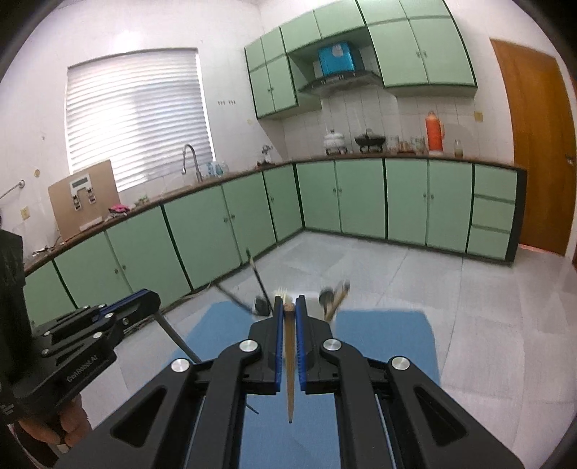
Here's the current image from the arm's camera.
Please determine how far apart the point at (467, 275) and the point at (447, 100) are. (Unit: inches) Round it. Tell me briefly.
Straight line: 60 inches.
Please determine how far apart the point at (189, 67) and the point at (150, 368) are. (Unit: inches) Round it. Tell me briefly.
Straight line: 102 inches.
Please determine how far apart the point at (132, 218) and the point at (139, 254) are. (Unit: inches) Round it. Tell me briefly.
Straight line: 9 inches.
